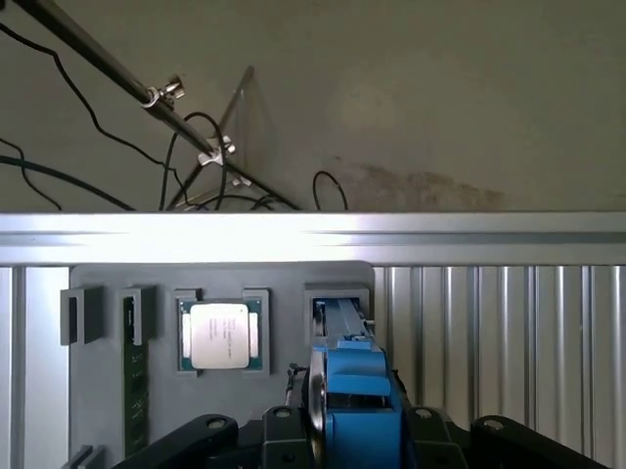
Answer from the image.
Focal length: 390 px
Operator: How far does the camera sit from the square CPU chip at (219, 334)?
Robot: 24.6 cm
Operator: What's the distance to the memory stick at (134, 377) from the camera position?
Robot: 24.2 cm
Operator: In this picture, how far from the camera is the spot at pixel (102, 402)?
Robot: 25.8 cm
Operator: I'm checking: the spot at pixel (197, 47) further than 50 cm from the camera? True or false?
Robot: True
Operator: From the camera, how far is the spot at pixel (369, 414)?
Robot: 10.5 cm
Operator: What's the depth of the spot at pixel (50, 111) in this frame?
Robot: 111.8 cm
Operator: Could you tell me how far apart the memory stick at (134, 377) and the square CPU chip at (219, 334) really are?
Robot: 6.0 cm
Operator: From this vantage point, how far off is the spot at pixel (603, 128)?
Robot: 111.1 cm
